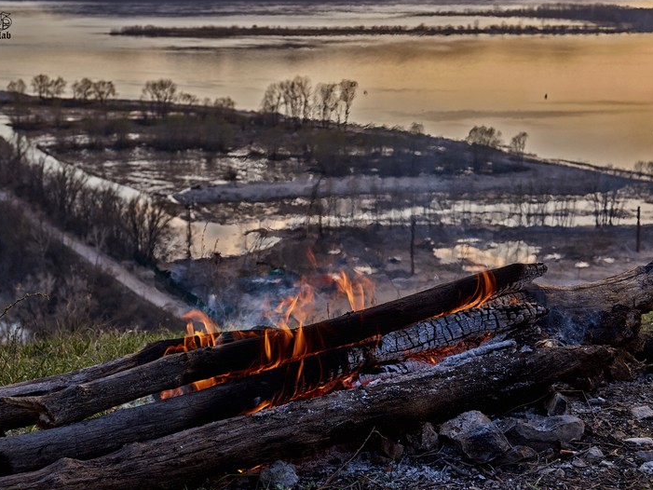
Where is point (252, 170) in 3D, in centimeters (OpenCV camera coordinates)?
(-508, -517, 5514)

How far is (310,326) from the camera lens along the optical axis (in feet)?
15.4

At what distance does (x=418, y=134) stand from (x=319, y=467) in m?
42.9

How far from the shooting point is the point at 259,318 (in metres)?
7.37

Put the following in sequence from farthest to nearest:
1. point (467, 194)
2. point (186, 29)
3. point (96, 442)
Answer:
1. point (186, 29)
2. point (467, 194)
3. point (96, 442)

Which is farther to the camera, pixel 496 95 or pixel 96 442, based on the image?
pixel 496 95

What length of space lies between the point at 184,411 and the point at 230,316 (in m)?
7.47

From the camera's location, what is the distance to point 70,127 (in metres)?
62.8

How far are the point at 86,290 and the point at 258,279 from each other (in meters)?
10.2

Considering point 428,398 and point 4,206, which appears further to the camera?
point 4,206

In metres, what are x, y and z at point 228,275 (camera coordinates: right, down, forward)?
(-4.28, 1.32, 34.97)

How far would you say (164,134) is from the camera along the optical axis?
195 ft

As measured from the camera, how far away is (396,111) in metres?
47.1

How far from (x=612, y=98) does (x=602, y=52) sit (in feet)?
38.3

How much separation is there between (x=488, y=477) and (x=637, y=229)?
34.4 metres

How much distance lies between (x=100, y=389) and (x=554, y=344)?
2708mm

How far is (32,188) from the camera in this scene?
51.3 meters

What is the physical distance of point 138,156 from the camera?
58.9 metres

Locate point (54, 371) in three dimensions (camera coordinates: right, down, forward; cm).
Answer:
(-207, 96, 605)

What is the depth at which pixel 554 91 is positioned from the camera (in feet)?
162

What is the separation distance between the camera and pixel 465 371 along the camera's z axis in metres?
4.61

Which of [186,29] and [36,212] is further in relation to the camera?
[186,29]

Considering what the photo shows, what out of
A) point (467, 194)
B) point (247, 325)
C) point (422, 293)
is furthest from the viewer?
point (467, 194)
